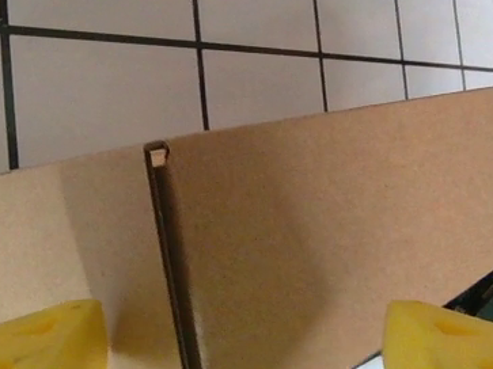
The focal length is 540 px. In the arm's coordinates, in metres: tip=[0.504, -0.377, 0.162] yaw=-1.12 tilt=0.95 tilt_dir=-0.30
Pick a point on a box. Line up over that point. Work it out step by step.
Box: pixel (245, 255)
Going straight down, the gripper lands at: (243, 324)
Offset right in the picture ≈ -0.014 m
Offset up in the picture ≈ 0.013 m
Picture right, in the arm's axes = (cos(yaw), sin(yaw)) = (cos(-1.12), sin(-1.12)) = (0.436, -0.900)
Picture up, in the arm's axes = (-sin(yaw), cos(yaw)) = (0.900, 0.436)
Move = offset right × picture right + offset up × picture up = -0.014 × (0.436, -0.900) + 0.013 × (0.900, 0.436) = (0.006, 0.018) m
Goal = tip + move = (0.504, -0.377) + (0.006, 0.018) = (0.510, -0.359) m
Distance to move = √(0.006² + 0.018²) = 0.019 m
Lined up before the move (within 0.02 m)? 0.019 < 0.02, so yes
